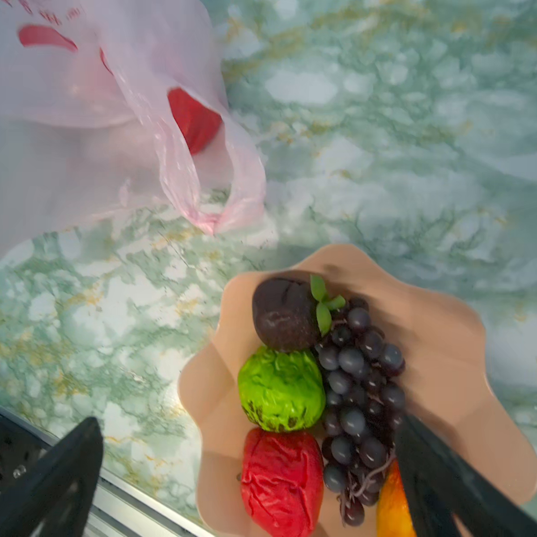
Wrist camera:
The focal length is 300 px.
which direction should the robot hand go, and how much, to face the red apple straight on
0.026m right, then 0.139m down.

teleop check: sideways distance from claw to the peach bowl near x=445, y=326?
0.147m right.

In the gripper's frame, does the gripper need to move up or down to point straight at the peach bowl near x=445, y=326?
Down.

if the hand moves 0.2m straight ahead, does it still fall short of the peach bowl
No.

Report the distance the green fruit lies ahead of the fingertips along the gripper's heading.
0.097m.

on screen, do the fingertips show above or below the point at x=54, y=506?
Above.

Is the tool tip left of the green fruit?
Yes.

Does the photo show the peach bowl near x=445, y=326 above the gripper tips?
Yes.

